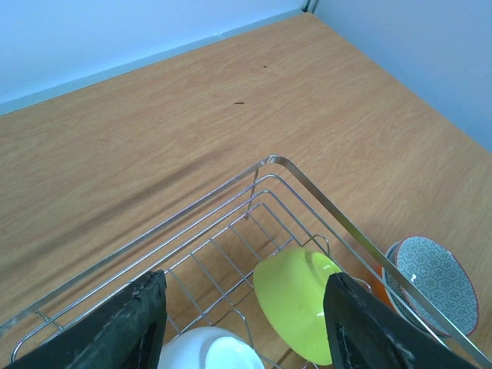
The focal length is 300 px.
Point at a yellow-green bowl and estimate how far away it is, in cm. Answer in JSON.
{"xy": [290, 278], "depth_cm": 26.6}
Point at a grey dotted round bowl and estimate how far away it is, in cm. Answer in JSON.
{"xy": [423, 260], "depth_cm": 39.6}
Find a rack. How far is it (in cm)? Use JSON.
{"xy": [275, 211], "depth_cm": 43.5}
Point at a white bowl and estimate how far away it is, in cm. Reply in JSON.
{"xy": [205, 347], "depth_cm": 23.0}
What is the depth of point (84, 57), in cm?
48.2
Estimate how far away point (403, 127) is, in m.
0.600
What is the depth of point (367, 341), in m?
0.064
